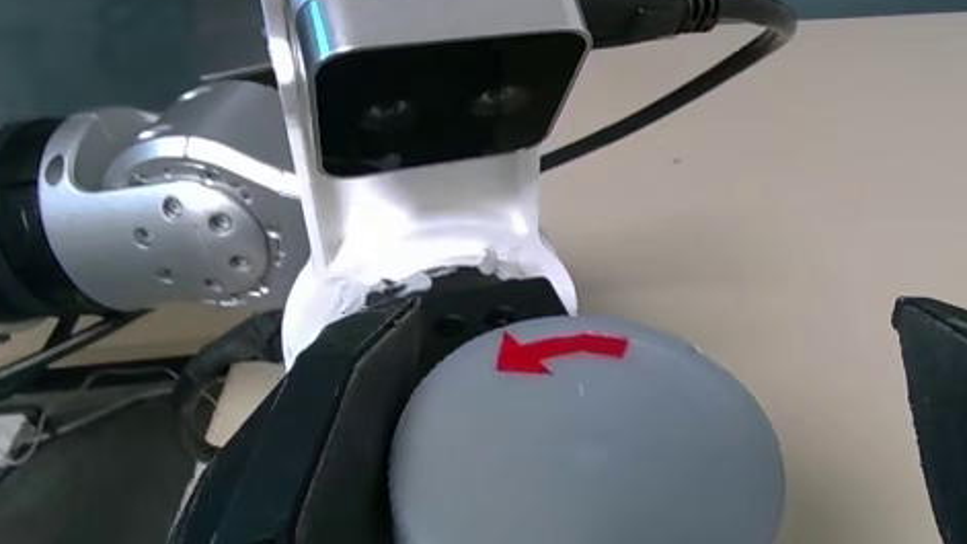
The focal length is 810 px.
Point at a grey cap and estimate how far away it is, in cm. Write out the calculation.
Location: (590, 489)
Opposite edges: (391, 506), (783, 467)
Size in pixels = √((783 − 391)² + (506 − 467)²) = 394 px
True size ≈ 5.1 cm
Distance from the camera = focal length × true size ÷ size in pixels = 810 × 5.1 ÷ 394 = 10.5 cm
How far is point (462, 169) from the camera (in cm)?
17.9
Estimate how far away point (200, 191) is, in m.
0.212
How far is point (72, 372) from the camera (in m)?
1.200
